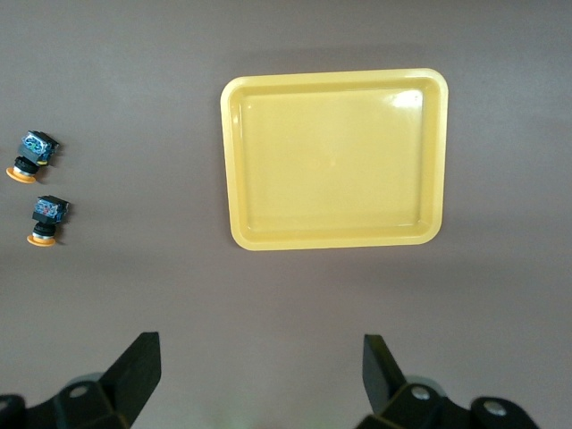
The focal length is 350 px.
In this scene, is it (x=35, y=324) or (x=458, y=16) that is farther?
(x=35, y=324)

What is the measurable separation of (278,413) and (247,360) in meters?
0.126

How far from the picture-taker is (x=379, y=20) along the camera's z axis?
503mm

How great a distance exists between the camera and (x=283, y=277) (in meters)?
0.592

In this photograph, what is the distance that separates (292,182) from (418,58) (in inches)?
10.46

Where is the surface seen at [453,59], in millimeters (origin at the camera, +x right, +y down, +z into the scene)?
(247, -234, 513)

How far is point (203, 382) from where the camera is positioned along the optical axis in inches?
25.19

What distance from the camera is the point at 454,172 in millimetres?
549

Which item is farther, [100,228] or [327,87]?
[100,228]

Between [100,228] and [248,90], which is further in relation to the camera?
[100,228]

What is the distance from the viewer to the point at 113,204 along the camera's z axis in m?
0.571

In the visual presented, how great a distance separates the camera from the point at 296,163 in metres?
0.551

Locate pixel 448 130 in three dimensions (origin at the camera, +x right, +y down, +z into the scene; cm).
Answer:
(24.9, -13.4, 53.5)

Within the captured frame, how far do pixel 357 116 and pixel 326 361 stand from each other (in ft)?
1.407

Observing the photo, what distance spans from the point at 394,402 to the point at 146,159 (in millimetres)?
541

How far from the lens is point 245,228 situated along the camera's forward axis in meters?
0.565

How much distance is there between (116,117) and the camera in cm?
54.0

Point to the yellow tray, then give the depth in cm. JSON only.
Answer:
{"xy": [234, 160], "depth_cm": 52.8}
